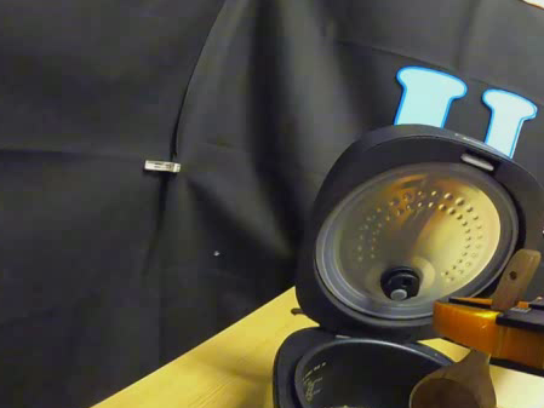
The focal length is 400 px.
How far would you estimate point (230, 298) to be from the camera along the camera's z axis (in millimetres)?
1000

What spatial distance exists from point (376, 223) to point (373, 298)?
103 millimetres

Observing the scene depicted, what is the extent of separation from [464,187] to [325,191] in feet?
0.42

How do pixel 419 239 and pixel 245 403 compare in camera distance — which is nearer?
pixel 419 239

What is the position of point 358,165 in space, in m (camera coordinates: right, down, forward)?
(0.069, -0.037, 0.311)

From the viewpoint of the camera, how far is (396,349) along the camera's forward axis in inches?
15.15

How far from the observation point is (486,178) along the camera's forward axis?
30.5 centimetres

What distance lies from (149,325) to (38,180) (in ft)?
1.79

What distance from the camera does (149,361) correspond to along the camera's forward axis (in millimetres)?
977

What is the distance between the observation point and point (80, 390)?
31.51 inches

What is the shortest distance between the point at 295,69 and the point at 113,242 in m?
0.64

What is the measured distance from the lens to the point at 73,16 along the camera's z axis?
1.953ft

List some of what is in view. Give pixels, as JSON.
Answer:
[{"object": "wooden spoon", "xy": [456, 402]}]

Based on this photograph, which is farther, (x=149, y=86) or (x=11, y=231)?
(x=149, y=86)

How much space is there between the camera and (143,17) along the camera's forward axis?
2.456ft

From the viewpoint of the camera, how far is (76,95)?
678mm

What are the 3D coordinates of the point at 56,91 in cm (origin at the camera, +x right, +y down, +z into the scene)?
(-41.1, -26.0, 63.2)

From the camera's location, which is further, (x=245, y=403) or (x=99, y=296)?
(x=99, y=296)
